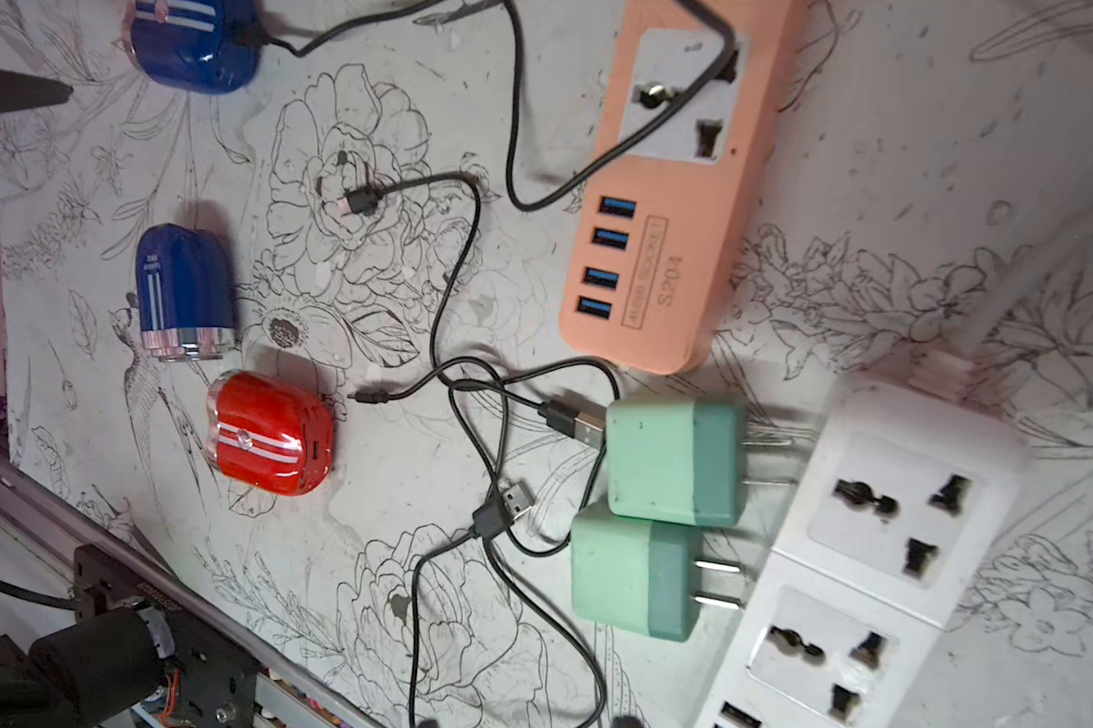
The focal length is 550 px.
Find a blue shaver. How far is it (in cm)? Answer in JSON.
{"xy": [180, 260], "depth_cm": 29.8}
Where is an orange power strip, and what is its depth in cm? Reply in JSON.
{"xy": [667, 206], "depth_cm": 17.6}
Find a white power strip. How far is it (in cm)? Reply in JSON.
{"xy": [913, 475], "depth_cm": 15.6}
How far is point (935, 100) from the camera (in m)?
0.166
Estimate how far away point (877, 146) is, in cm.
17.4
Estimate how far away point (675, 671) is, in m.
0.230
